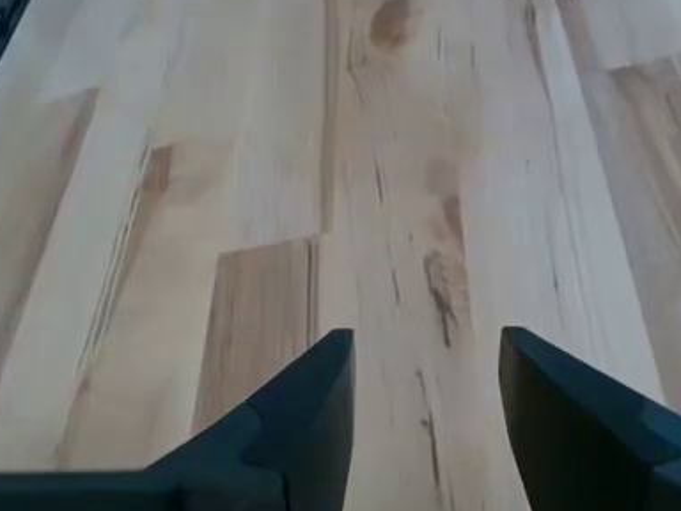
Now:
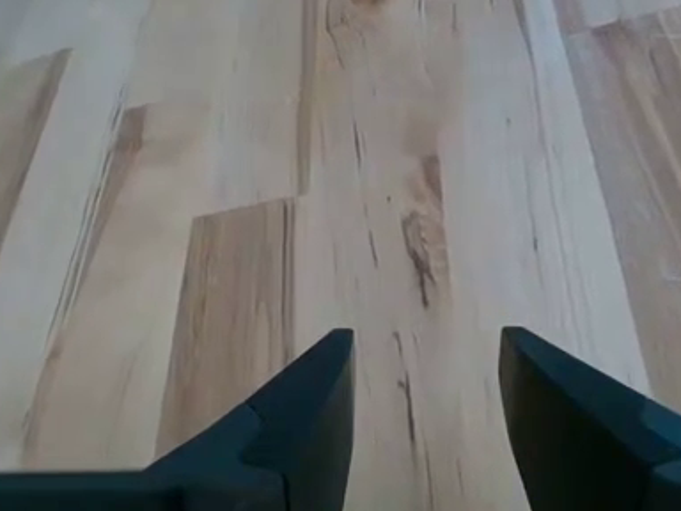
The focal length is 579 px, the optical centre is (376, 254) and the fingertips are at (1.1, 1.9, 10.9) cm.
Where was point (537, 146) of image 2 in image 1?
[556, 187]
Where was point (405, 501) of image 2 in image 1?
out of view
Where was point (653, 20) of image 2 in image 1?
[667, 63]
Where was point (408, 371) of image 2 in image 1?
[432, 410]
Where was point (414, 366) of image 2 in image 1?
[437, 404]
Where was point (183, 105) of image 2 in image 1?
[209, 144]
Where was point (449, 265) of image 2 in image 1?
[470, 304]
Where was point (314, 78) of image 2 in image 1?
[336, 118]
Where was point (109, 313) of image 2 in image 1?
[137, 346]
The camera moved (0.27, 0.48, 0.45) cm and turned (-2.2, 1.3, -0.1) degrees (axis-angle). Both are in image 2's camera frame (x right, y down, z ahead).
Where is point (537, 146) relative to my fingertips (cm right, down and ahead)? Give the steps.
In image 1: (556, 187)
Lens distortion: small
Corrected for the turn = (556, 187) rotated by (2.2, -1.3, 0.1) degrees = (543, 165)
Shift in y = 165 - 146 = 19 px
Pixels from centre = 165 - 254 = -89 px
Depth = (focal length * move down - pixels from centre * move ahead) / shift = (579 * 0.48 - (-89) * 0.45) / 19 = (277.92 - (-40.05)) / 19 = 317.97 / 19 = 16.7 cm
Right of the camera = (x - centre x) * depth / focal length = (537 - 376) * 16.7 / 579 = 4.6 cm
Down from the camera = (y - centre y) * depth / focal length = (146 - 254) * 16.7 / 579 = -3.1 cm
From the fingertips = (right, down, depth) - fingertips = (4.6, -3.1, 16.7) - (1.1, 1.9, 10.9) = (3.5, -5.0, 5.8) cm
Would the fingertips close on that exact spot? no
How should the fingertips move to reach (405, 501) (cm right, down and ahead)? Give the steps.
In image 1: out of view, so can't triangulate
Depth by eye ~ 13.5 cm
Right of the camera = (x - centre x) * depth / focal length = (405 - 376) * 13.5 / 579 = 0.7 cm
Down from the camera = (y - centre y) * depth / focal length = (501 - 254) * 13.5 / 579 = 5.8 cm
From the fingertips = (right, down, depth) - fingertips = (0.7, 5.8, 13.5) - (1.1, 1.9, 10.9) = (-0.4, 3.9, 2.6) cm
Would the fingertips close on that exact spot? no
